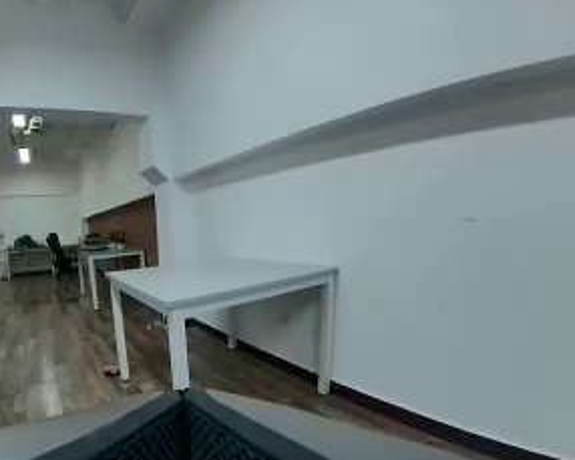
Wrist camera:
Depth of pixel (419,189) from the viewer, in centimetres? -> Looks like 140.6 centimetres.
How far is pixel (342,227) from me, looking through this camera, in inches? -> Roughly 67.1 inches from the viewpoint.
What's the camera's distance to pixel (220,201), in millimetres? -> The depth is 2472 millimetres.
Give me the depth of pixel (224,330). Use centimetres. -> 254.1 centimetres.
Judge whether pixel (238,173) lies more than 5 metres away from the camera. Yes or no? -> No
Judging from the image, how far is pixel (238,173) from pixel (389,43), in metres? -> ~1.376 metres
